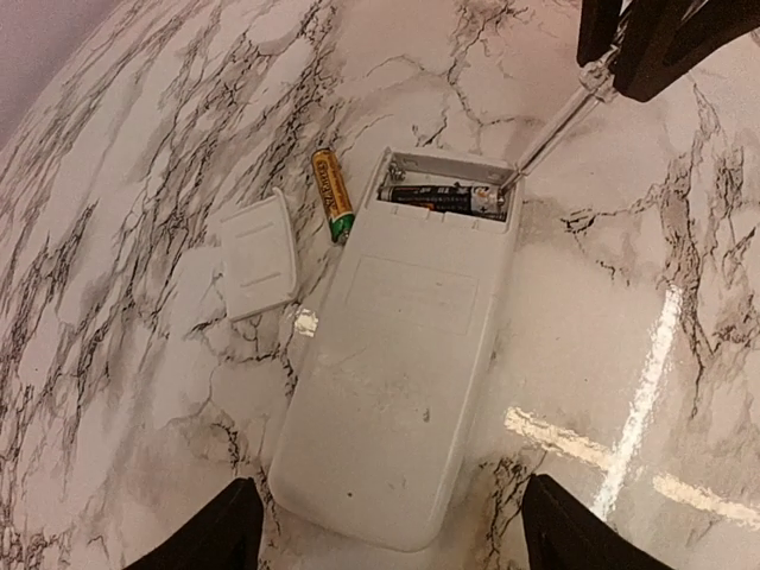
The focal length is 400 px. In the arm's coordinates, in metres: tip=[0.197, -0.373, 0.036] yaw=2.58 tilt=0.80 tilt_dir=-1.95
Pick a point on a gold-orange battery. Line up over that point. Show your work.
Gold-orange battery: at (334, 195)
Where the gripper would land: (396, 498)
Error right in the image ≈ -0.023 m
Error up in the image ≈ 0.104 m
Image right, in the arm's axes = (cos(yaw), sin(yaw)) = (cos(2.58), sin(2.58)) = (-0.846, 0.533)
Image up, in the arm's axes = (-sin(yaw), cos(yaw)) = (-0.533, -0.846)
Move = error right × image right + error up × image up = -0.023 × (-0.846, 0.533) + 0.104 × (-0.533, -0.846) = (-0.036, -0.100) m
Target = tip + move = (0.197, -0.373) + (-0.036, -0.100) = (0.161, -0.473) m
Distance to move = √((-0.036)² + (-0.100)²) = 0.106 m
Already lined up (within 0.02 m)? 0.106 ≥ 0.02, so no
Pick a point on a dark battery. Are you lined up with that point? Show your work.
Dark battery: at (470, 201)
Where the gripper would land: (396, 498)
Error right in the image ≈ 0.026 m
Error up in the image ≈ 0.088 m
Image right, in the arm's axes = (cos(yaw), sin(yaw)) = (cos(2.58), sin(2.58)) = (-0.846, 0.533)
Image up, in the arm's axes = (-sin(yaw), cos(yaw)) = (-0.533, -0.846)
Move = error right × image right + error up × image up = 0.026 × (-0.846, 0.533) + 0.088 × (-0.533, -0.846) = (-0.069, -0.061) m
Target = tip + move = (0.197, -0.373) + (-0.069, -0.061) = (0.128, -0.434) m
Distance to move = √((-0.069)² + (-0.061)²) = 0.092 m
Lined up (within 0.02 m)? 0.092 ≥ 0.02, so no
